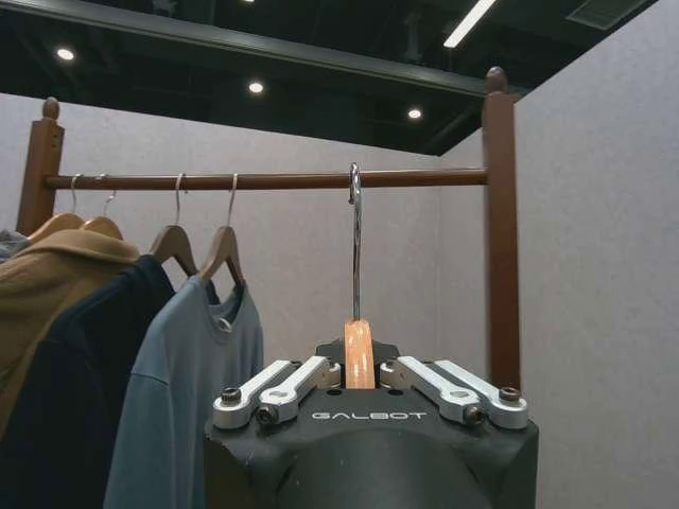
**farther from camera: the point at (x=631, y=36) or the clothes rack at (x=424, y=178)?**
The point at (x=631, y=36).

**For this image, determine the depth of the point at (x=233, y=141). Measure in m.**
2.27 m.

**From this vantage point, how far off is the point at (x=219, y=370)? Measure in m.**
0.51 m.

**Which sits in front relative to the camera, the point at (x=190, y=48) or the point at (x=260, y=168)?**
The point at (x=260, y=168).

**Depth of the point at (x=468, y=27) from the viewer? Measure in m.**
3.50 m.

**Tell me the distance from the camera to the point at (x=261, y=296). Measure in m.**
2.20 m.

